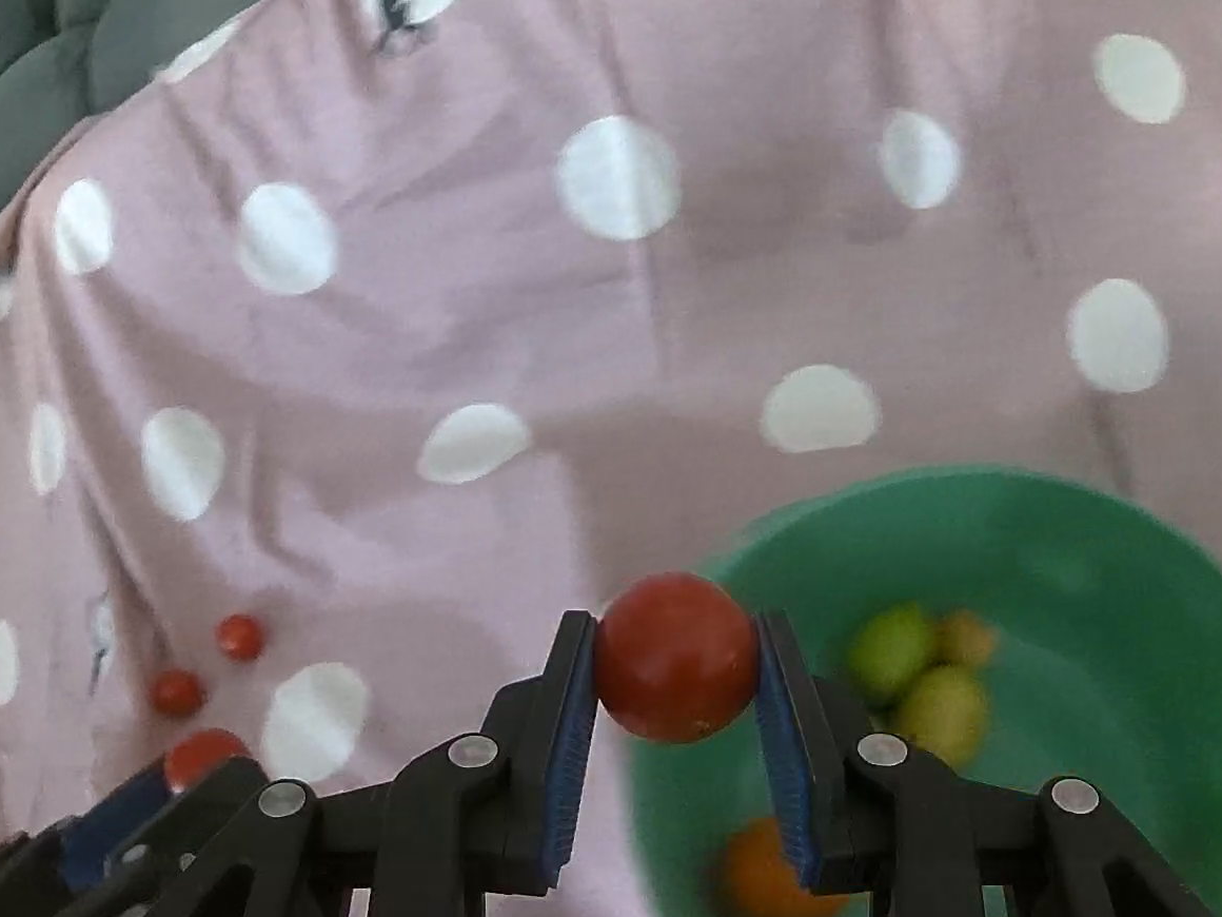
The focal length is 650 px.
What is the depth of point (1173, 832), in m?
0.150
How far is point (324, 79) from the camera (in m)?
0.285
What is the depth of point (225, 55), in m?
0.277
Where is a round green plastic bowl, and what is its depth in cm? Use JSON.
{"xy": [1134, 672], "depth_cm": 19.4}
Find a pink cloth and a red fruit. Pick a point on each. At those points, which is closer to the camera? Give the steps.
Pink cloth: pixel (747, 183), depth ≈ 35.1 cm
Red fruit: pixel (677, 649), depth ≈ 10.3 cm
Compare the depths: 10.3 < 35.1
Answer: red fruit
